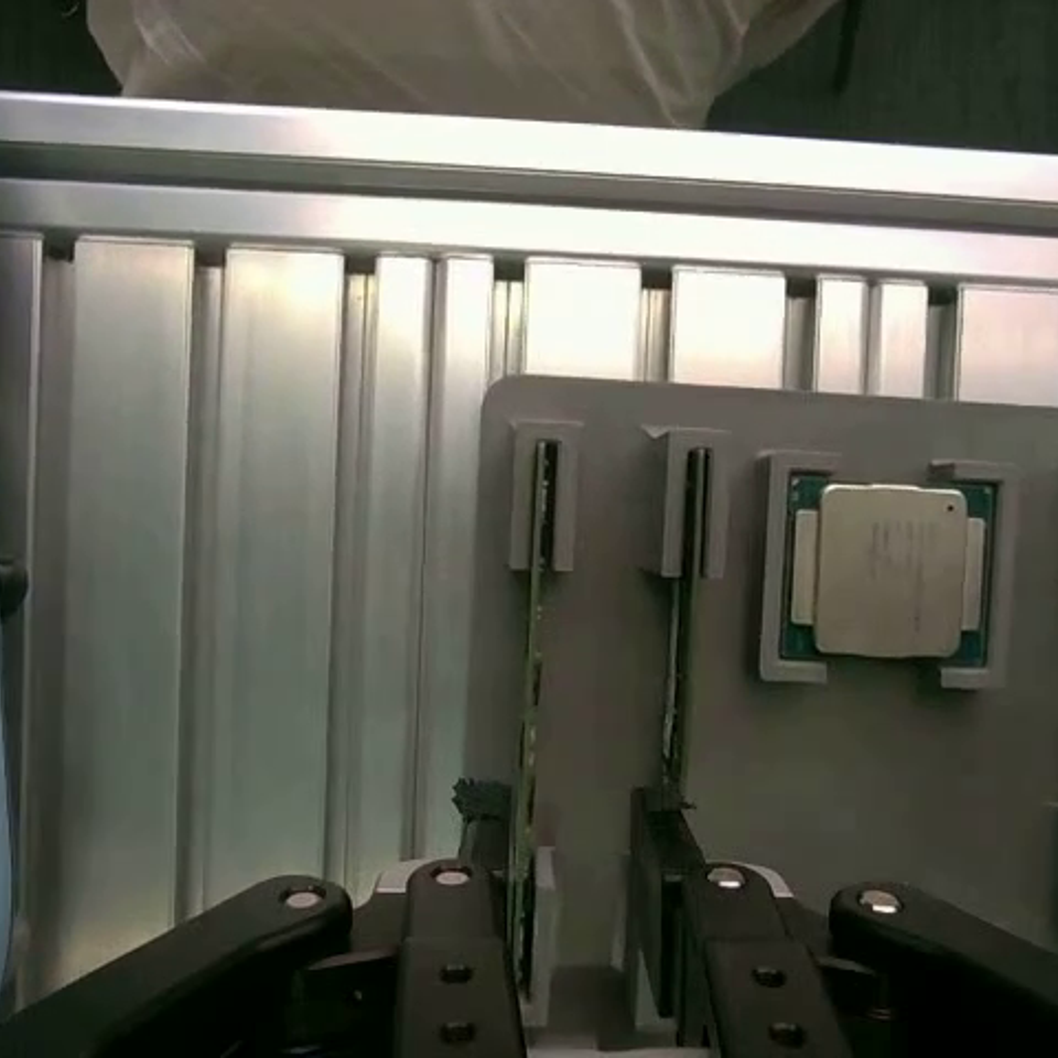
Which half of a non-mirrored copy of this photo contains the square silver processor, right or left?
Right.
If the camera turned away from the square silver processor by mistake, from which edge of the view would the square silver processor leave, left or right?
Right.
